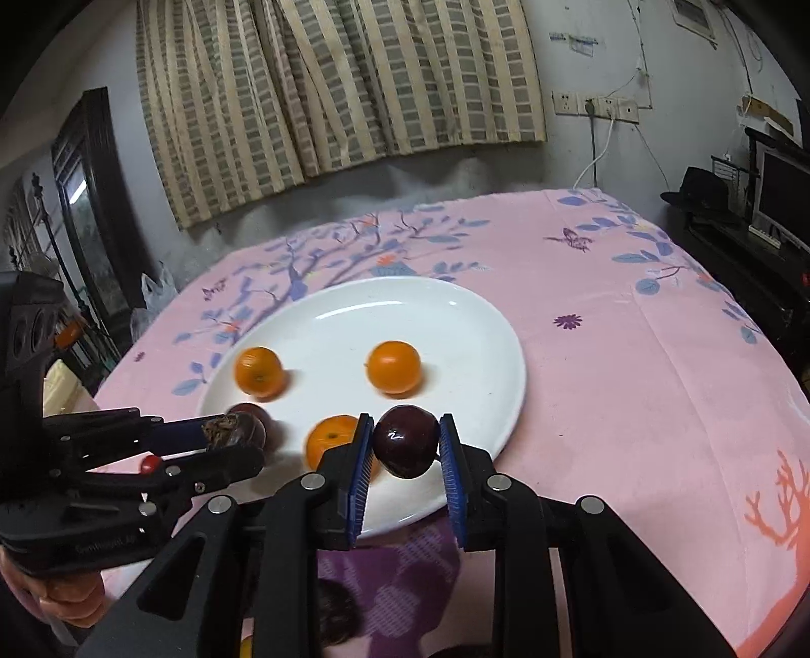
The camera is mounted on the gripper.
Input: Please work out how wide the big round orange located at 395,364 is. (in mm) Number only.
Output: 38
Input: What's farther from the viewpoint: the white oval plate or the big round orange located at 395,364?
Output: white oval plate
